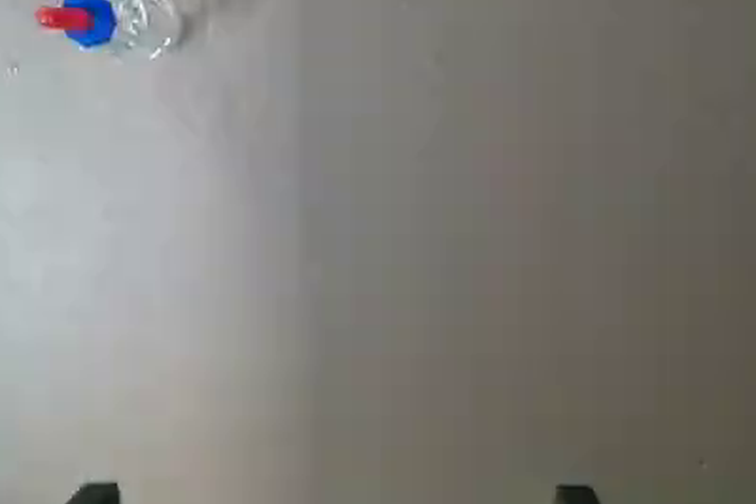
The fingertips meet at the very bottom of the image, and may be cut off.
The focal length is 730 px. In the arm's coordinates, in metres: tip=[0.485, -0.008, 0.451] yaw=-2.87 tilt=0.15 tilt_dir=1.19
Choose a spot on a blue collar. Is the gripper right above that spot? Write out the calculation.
Blue collar: pixel (91, 19)
Going straight down, the gripper lands at: (426, 175)
Offset right in the image ≈ -0.212 m
Offset up in the image ≈ 0.119 m
Image right, in the arm's axes = (cos(yaw), sin(yaw)) = (cos(-2.87), sin(-2.87)) = (-0.963, -0.268)
Image up, in the arm's axes = (-sin(yaw), cos(yaw)) = (0.268, -0.963)
Move = offset right × image right + offset up × image up = -0.212 × (-0.963, -0.268) + 0.119 × (0.268, -0.963) = (0.236, -0.058) m
Target = tip + move = (0.485, -0.008) + (0.236, -0.058) = (0.721, -0.066) m
Length of the move = √(0.236² + (-0.058)²) = 0.243 m
Lined up (within 0.02 m)? 0.243 ≥ 0.02, so no
